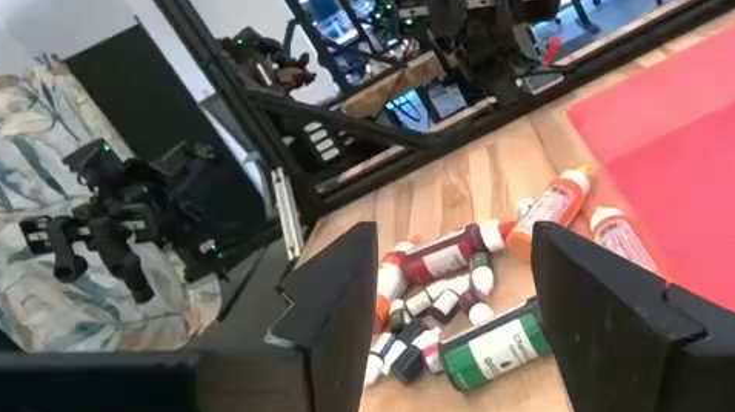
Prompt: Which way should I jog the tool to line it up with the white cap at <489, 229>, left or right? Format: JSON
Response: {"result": "right"}

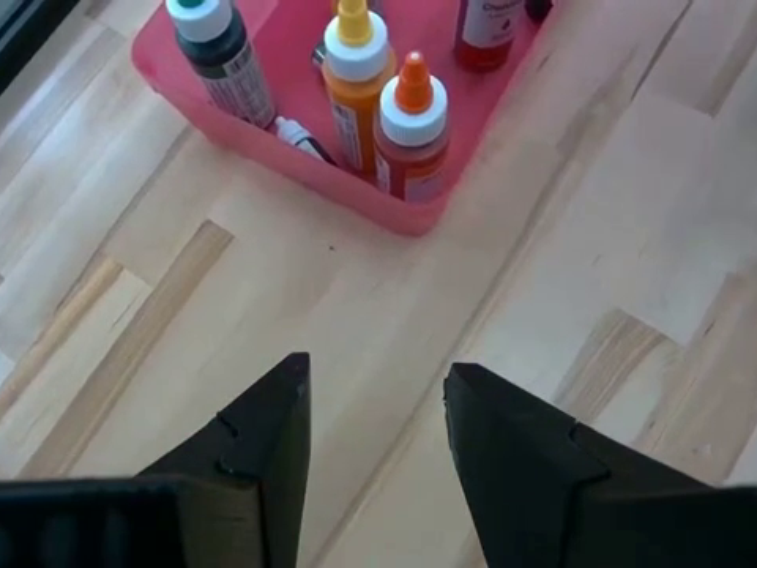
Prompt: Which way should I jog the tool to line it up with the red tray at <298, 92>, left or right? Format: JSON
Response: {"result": "left"}

